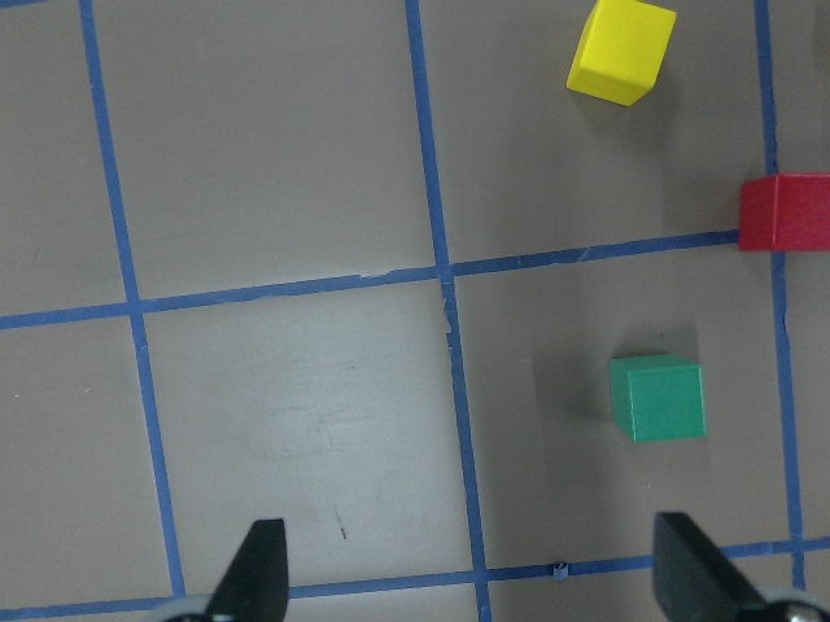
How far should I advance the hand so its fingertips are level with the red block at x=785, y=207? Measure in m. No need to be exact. Depth-wise, along the approach, the red block at x=785, y=207 lies in front of the fingers by 0.24 meters.
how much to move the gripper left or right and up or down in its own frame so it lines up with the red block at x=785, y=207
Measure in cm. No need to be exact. To line the gripper up with the red block at x=785, y=207 in its own frame, it should move 22 centimeters to the right and 10 centimeters up.
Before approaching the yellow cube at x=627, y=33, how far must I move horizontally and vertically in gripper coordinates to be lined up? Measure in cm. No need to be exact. The in-plane displacement from the gripper axis to the yellow cube at x=627, y=33 amounts to 12 centimeters to the right and 21 centimeters up.
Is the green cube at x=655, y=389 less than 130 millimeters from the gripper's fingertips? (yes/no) No
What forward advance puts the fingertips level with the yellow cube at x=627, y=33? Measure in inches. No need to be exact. The approach-axis offset between the TCP and the yellow cube at x=627, y=33 is 10 inches.
